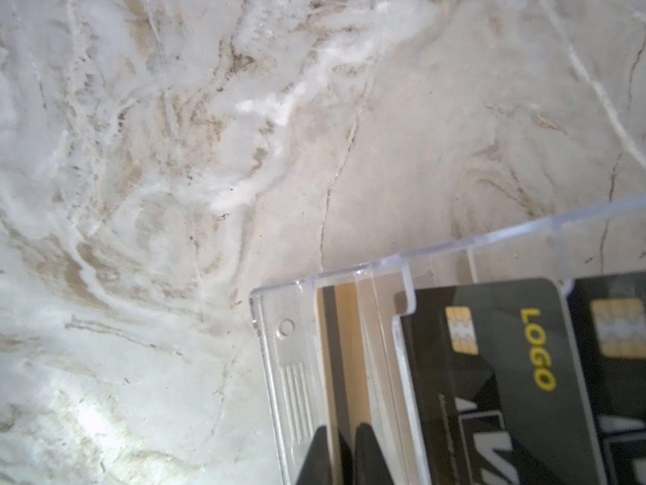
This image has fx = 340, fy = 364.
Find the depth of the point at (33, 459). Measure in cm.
15.4 cm
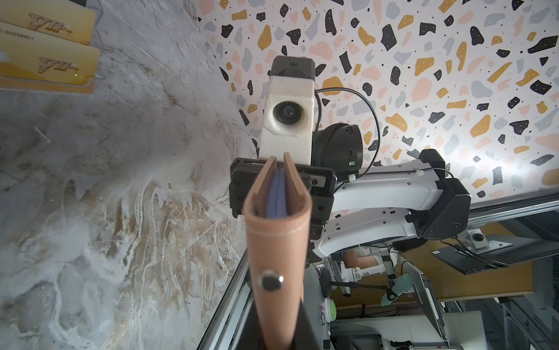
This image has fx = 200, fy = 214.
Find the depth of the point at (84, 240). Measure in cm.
20.5 cm
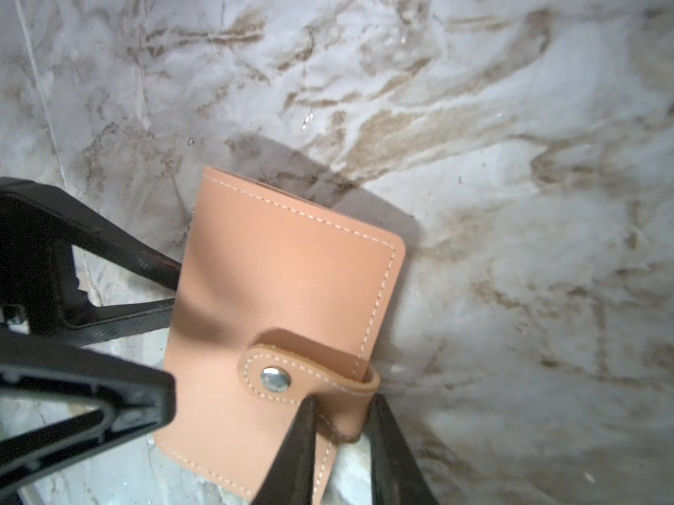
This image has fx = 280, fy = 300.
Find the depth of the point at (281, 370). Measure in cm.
9.1 cm
